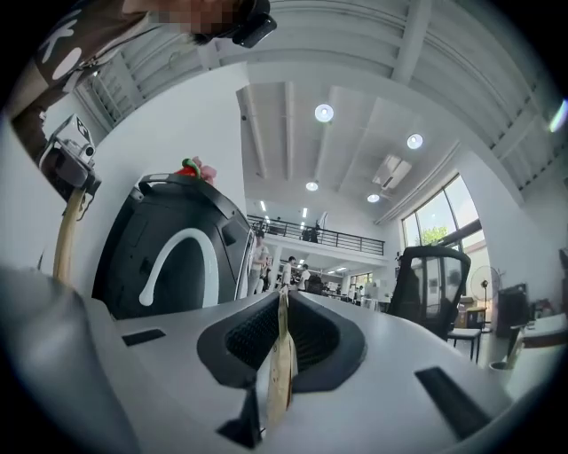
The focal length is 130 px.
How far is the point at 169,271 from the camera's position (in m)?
0.30

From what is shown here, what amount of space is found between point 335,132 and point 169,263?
522.4 centimetres

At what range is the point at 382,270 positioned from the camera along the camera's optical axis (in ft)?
16.55

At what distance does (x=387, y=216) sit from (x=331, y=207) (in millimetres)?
2660

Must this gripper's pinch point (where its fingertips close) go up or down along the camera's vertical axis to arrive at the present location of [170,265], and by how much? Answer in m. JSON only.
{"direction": "down", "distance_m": 0.061}

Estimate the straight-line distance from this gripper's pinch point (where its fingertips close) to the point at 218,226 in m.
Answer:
0.40

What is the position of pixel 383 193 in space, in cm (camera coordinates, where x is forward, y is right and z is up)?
(479.8, 413.7, 136.0)

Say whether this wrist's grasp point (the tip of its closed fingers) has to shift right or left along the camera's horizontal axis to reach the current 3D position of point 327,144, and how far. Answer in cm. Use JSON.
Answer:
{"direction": "right", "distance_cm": 156.3}

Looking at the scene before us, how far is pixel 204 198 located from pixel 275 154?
5739 millimetres

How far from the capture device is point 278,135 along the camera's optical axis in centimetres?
451.4

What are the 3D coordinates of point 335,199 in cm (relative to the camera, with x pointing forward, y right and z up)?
(621.9, 243.0, 127.4)

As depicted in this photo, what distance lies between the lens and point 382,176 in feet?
13.69

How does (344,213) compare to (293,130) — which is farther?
(344,213)

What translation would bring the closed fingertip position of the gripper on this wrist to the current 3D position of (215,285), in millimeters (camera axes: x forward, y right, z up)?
(23, -69, -12)

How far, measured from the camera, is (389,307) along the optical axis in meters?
0.38

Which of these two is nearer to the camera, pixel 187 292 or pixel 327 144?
pixel 187 292

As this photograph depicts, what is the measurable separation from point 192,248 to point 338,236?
615.8 centimetres

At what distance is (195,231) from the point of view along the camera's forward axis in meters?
0.19

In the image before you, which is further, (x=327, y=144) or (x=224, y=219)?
(x=327, y=144)

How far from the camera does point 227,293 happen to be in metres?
0.52

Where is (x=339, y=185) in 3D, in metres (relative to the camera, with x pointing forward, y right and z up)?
(5.749, 2.492, 1.850)

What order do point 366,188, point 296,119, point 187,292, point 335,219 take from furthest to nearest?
1. point 335,219
2. point 366,188
3. point 296,119
4. point 187,292

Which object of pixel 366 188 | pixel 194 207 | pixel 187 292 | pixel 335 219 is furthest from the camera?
pixel 335 219

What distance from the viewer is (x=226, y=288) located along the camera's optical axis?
50.7 cm

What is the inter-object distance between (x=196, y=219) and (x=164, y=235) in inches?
4.81

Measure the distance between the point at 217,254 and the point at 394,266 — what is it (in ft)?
20.80

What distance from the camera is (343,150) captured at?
430.2 cm
